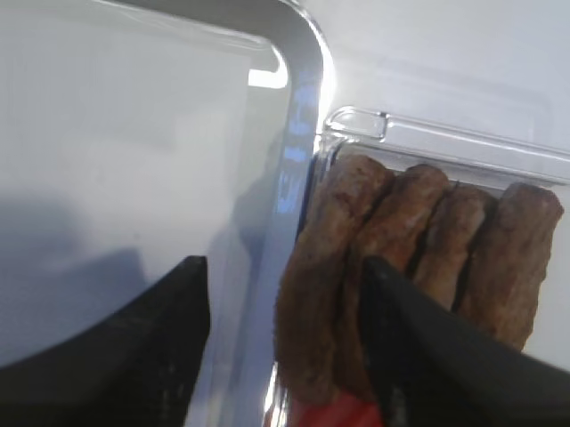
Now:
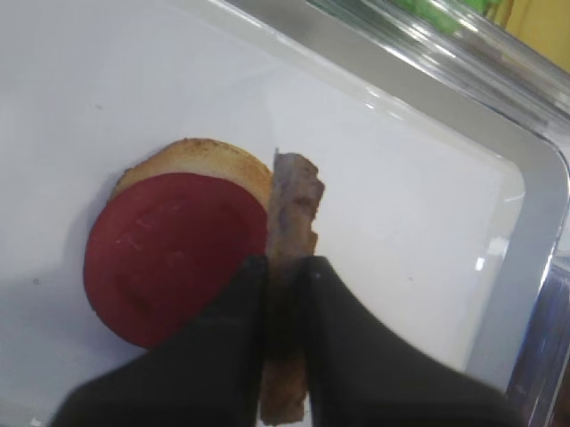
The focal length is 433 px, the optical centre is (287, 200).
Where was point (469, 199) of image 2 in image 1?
[202, 101]
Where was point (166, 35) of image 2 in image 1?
out of view
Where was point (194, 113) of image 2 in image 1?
out of view
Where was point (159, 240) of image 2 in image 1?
out of view
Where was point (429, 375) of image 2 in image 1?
on the gripper
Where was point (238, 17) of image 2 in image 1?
out of view
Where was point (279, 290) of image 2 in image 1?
moved
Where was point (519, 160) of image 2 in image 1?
[264, 24]
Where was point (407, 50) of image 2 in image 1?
out of view
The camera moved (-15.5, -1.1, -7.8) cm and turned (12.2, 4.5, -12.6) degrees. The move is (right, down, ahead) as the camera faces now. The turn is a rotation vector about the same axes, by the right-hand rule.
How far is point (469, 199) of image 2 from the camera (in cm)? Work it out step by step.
Match in image 1: (202, 101)
Lens distortion: small
Corrected for the turn = (202, 101) rotated by (-12.2, -4.5, 12.6) degrees = (183, 174)
Shift in x = 183 - 469 = -286 px
Pixels from centre = 183 - 287 = -104 px
Depth = (focal length * move right - pixels from centre * move ahead) / shift = (433 * (-15.5) - (-104) * (-7.8)) / (-286) = (-6711.5 - 811.2) / (-286) = -7522.7 / (-286) = 26.3 cm
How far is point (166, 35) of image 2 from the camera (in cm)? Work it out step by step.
Match in image 1: out of view, so can't triangulate
Depth ~ 22.0 cm
